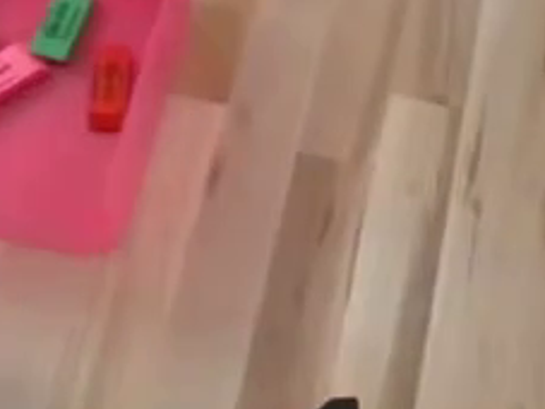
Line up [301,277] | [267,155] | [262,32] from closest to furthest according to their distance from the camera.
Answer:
1. [301,277]
2. [267,155]
3. [262,32]

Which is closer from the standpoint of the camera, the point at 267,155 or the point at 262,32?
the point at 267,155

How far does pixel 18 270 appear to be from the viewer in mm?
417

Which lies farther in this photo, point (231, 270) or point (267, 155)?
point (267, 155)

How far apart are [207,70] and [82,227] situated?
11.4cm

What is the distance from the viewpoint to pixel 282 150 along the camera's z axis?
17.52 inches

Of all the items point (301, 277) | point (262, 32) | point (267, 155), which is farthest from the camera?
point (262, 32)

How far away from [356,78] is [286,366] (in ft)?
0.578

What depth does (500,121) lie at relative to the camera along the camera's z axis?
0.452 meters

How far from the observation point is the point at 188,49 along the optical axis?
0.474 meters

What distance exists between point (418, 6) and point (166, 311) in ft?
0.788

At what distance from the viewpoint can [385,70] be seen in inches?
18.38

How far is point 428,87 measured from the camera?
1.515ft

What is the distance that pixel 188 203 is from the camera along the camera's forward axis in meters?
0.432

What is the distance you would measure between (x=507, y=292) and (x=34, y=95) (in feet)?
0.916

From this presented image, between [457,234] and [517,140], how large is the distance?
0.072 meters

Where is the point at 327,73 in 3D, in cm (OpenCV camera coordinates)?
(3.4, -7.5, 46.6)

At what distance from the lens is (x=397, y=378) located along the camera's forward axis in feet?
1.275

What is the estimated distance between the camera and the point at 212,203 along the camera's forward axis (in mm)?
432

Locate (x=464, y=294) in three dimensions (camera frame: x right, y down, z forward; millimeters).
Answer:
(103, 48, 407)

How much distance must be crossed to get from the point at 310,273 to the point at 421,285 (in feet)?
0.194

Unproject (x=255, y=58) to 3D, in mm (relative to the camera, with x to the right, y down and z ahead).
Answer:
(-7, -82, 470)
